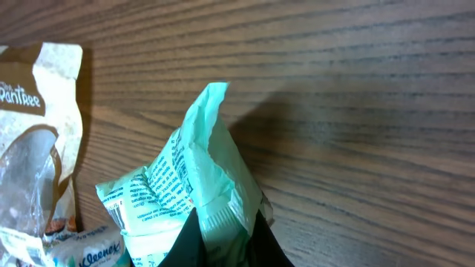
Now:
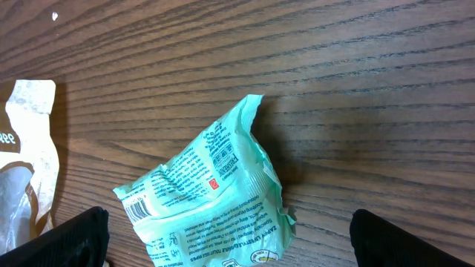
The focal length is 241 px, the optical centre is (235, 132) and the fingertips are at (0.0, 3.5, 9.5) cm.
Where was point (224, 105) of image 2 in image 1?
[254, 82]
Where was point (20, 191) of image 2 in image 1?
[44, 153]
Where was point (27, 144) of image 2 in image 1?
[53, 108]
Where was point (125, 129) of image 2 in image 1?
[151, 100]
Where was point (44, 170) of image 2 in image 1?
[68, 135]
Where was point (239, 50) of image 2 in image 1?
[276, 26]
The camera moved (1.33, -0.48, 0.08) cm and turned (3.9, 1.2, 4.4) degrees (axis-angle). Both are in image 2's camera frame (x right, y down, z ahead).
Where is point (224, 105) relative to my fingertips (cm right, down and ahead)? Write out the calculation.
Match in image 1: (254, 82)
Lens distortion: small
Corrected for the turn = (254, 82) rotated by (-3.9, -1.2, -4.4) degrees = (246, 98)
Shift in x = 246 - 224 = 22 px
Pixels from centre = 246 - 235 = 11 px
Depth = (focal length × move right - pixels from centre × move ahead) / shift = (241 × 1.33 - 11 × 0.08) / 22 = (320.53 - 0.88) / 22 = 319.65 / 22 = 14.5 cm
Right of the camera = (x - centre x) × depth / focal length = (224 - 235) × 14.5 / 241 = -0.7 cm
Down from the camera = (y - centre y) × depth / focal length = (105 - 132) × 14.5 / 241 = -1.6 cm
From the fingertips = (right, down, depth) - fingertips = (-0.7, -1.6, 14.5) - (0.0, 3.5, 9.5) = (-0.7, -5.1, 5.0) cm
Is that point where the fingertips would close? no
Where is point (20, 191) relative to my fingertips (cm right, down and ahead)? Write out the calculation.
Match in image 1: (44, 153)
Lens distortion: small
Corrected for the turn = (44, 153) rotated by (-3.9, -1.2, -4.4) degrees = (36, 185)
Shift in x = 36 - 20 = 16 px
Pixels from centre = 36 - 235 = -199 px
Depth = (focal length × move right - pixels from centre × move ahead) / shift = (241 × 1.33 - (-199) × 0.08) / 16 = (320.53 - (-15.92)) / 16 = 336.45 / 16 = 21.0 cm
Right of the camera ≈ -18.9 cm
Down from the camera ≈ 5.3 cm
From the fingertips = (right, down, depth) - fingertips = (-18.9, 5.3, 21.0) - (0.0, 3.5, 9.5) = (-18.9, 1.8, 11.5) cm
Is that point where the fingertips would close? no
